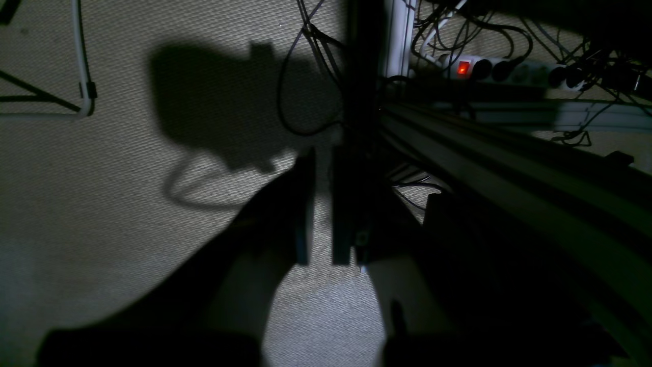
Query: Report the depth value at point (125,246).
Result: 630 mm or so.
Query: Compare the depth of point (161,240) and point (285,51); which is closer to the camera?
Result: Point (285,51).
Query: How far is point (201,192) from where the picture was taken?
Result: Close to 594 mm.
